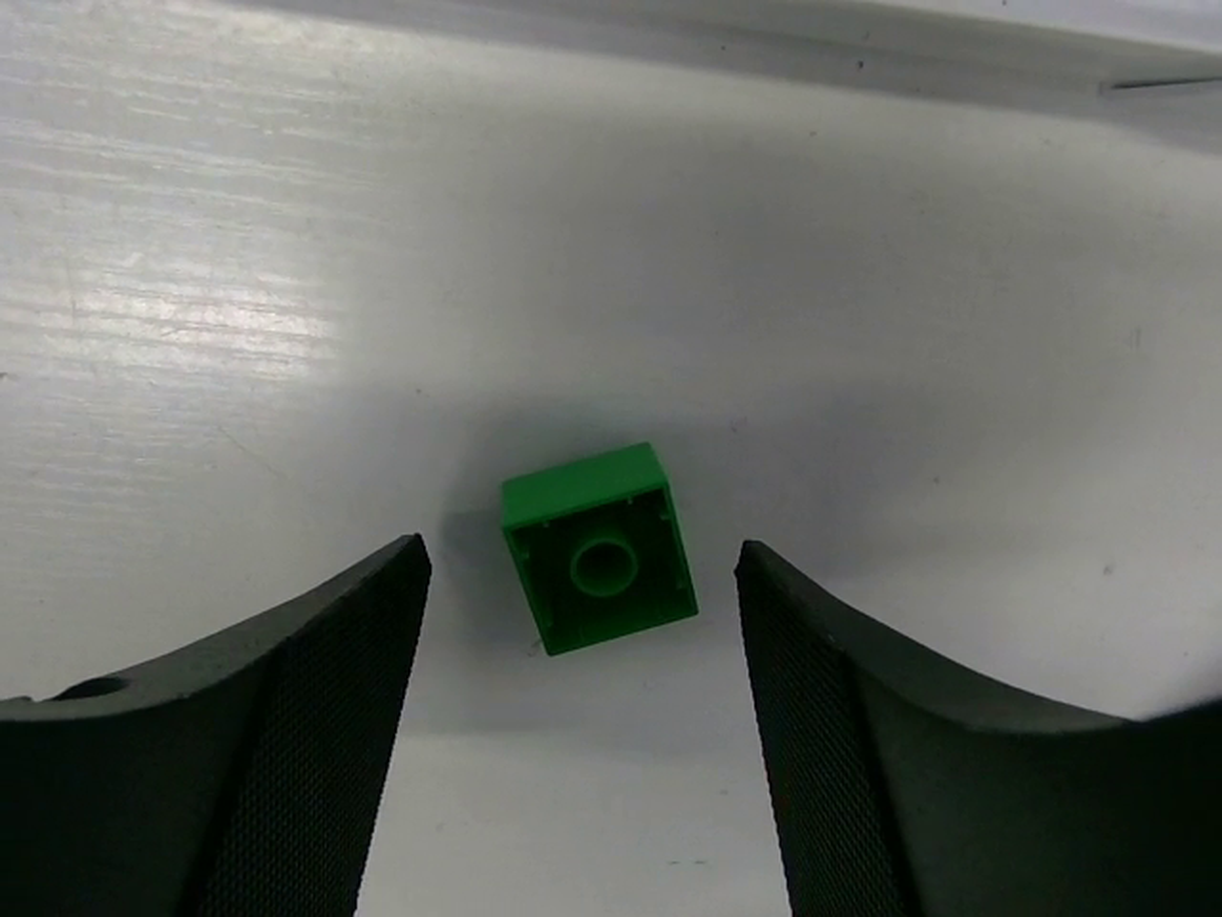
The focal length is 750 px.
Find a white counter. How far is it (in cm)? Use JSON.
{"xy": [860, 287], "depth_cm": 14.8}
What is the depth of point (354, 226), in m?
0.131
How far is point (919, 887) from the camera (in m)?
0.068
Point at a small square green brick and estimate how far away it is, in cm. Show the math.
Position in the image: (596, 549)
Endpoints: (573, 463), (620, 634)
Size in pixels = √((620 - 573)² + (634 - 463)²) = 177 px
Actual size ≈ 3.5 cm
Depth = focal length × actual size / size in pixels = 750 × 3.5 / 177 = 14.8 cm
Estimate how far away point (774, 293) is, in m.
0.146
